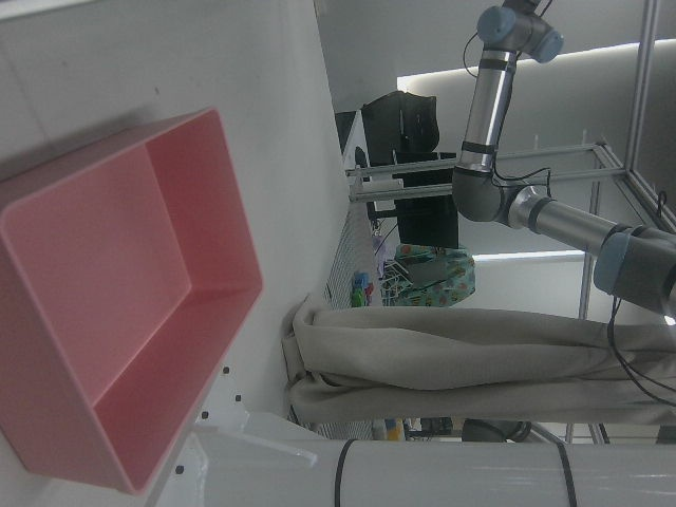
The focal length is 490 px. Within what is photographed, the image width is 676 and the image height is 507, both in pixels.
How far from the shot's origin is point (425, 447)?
2.009 feet

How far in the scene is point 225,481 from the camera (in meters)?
0.620

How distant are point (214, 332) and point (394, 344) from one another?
0.467m

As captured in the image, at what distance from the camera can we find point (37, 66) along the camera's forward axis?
1.410 feet

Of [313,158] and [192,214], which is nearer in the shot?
[192,214]

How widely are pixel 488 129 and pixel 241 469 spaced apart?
2.898 feet

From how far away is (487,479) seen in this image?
1.828 ft

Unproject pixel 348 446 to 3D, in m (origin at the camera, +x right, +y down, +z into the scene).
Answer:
(0.010, 0.251, 0.628)

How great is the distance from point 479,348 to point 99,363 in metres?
0.694

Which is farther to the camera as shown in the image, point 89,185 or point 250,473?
point 250,473

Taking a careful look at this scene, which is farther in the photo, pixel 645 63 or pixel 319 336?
pixel 645 63

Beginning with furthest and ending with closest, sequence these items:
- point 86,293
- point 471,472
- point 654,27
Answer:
point 654,27 → point 471,472 → point 86,293

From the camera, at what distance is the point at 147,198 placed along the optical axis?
0.575 meters

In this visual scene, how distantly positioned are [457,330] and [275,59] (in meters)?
0.698

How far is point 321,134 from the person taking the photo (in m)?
1.420

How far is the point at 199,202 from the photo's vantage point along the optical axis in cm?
59.8

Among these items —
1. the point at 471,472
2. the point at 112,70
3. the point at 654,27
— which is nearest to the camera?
the point at 112,70

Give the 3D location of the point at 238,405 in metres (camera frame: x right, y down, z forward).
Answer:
(-0.155, 0.233, 0.737)

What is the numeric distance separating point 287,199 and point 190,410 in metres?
0.682

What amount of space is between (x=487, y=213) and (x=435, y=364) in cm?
45.3

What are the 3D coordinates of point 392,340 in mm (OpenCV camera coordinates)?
(101, 174, 949)

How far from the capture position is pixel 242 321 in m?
0.572

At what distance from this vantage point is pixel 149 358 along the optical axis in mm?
528
